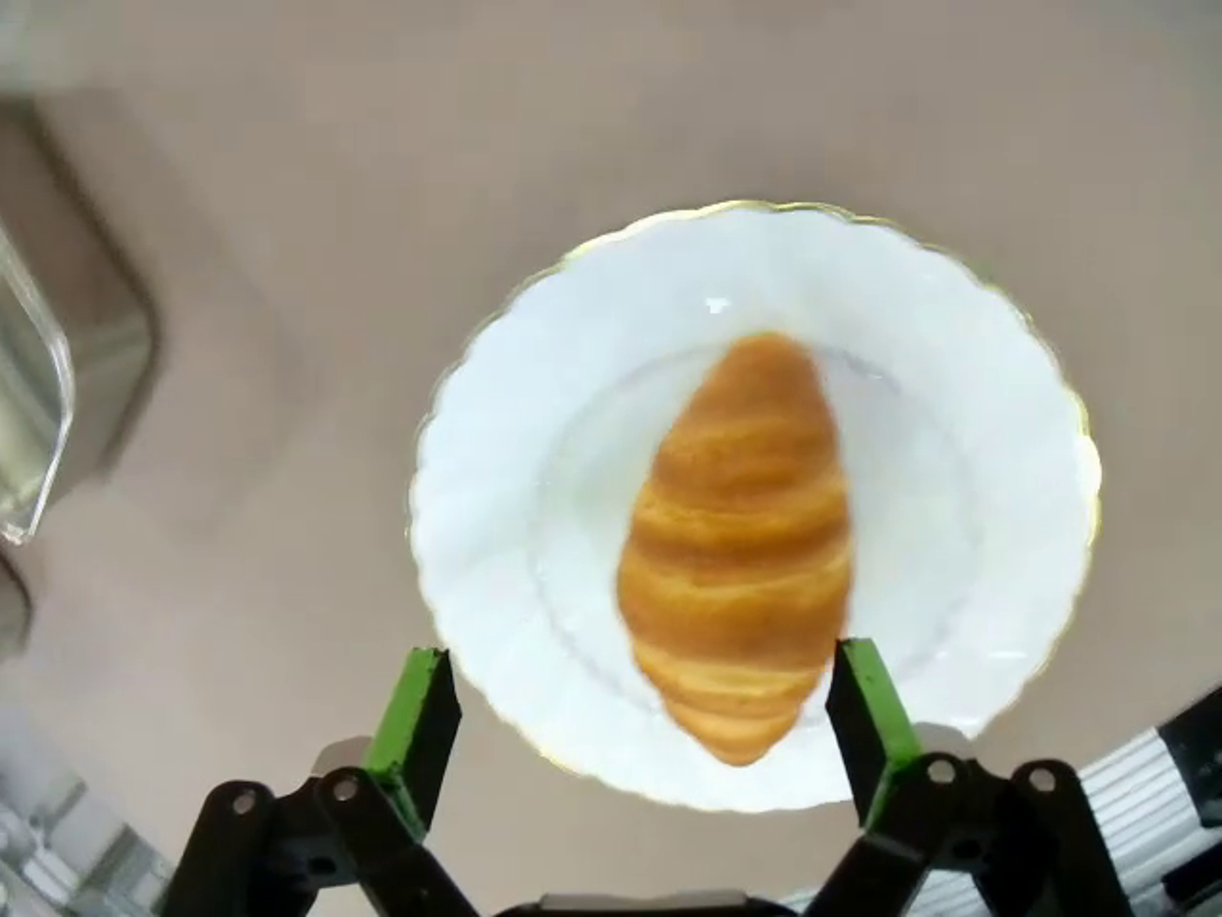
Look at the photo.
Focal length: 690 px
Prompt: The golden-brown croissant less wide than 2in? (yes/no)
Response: no

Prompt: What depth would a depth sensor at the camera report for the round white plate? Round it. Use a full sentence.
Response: The distance from the camera to the round white plate is 9in.

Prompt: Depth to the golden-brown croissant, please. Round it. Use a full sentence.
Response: The distance from the camera to the golden-brown croissant is 7in.

